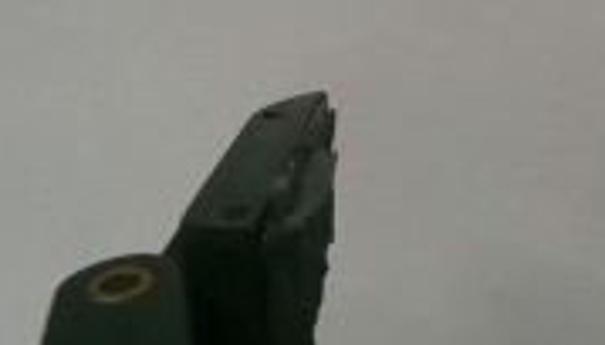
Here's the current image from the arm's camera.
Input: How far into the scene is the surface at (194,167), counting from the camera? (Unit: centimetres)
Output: 19.4 centimetres
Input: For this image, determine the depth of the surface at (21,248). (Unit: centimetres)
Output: 20.3 centimetres
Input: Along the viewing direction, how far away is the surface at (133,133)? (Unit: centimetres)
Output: 20.2 centimetres
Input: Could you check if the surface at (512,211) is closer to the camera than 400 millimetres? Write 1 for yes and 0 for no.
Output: 1
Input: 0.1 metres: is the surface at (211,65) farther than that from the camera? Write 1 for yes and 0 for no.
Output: 1
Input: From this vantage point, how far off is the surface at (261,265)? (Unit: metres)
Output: 0.075 metres
